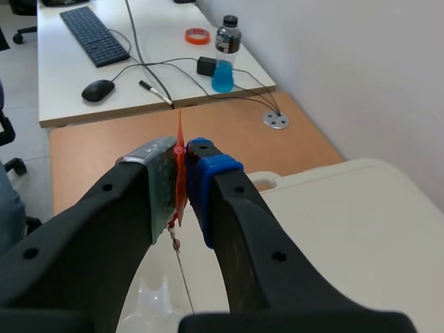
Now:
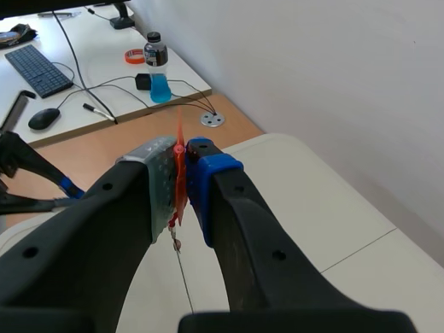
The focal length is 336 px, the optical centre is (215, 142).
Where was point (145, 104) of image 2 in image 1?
[205, 91]
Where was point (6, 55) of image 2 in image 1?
[61, 13]
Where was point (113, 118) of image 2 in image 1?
[170, 101]
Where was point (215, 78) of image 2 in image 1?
[281, 75]
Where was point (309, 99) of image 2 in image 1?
[404, 122]
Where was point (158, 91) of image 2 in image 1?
[220, 80]
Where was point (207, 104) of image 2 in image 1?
[271, 102]
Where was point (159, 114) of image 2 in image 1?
[218, 105]
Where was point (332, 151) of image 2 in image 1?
[421, 185]
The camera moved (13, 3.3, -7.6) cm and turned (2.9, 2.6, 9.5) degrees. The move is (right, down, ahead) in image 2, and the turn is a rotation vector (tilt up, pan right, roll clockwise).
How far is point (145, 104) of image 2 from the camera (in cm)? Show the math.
In image 1: (205, 91)
Lens distortion: small
Without the rotation = (205, 91) rotated by (-2.9, -2.6, -9.5) degrees = (183, 112)
Disparity in x = 183 − 145 = 38 px
Pixels from centre = 183 − 215 = -32 px
Depth = (focal length × move right − pixels from centre × move ahead) / disparity = (336 × 13 − (-32) × (-7.6)) / 38 = (4368 − 243.2) / 38 = 4124.8 / 38 = 108.5 cm
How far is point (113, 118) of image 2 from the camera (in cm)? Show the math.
In image 1: (170, 101)
Lens distortion: small
Without the rotation = (170, 101) rotated by (-2.9, -2.6, -9.5) degrees = (150, 127)
Disparity in x = 150 − 113 = 37 px
Pixels from centre = 150 − 215 = -65 px
Depth = (focal length × move right − pixels from centre × move ahead) / disparity = (336 × 13 − (-65) × (-7.6)) / 37 = (4368 − 494) / 37 = 3874 / 37 = 104.7 cm
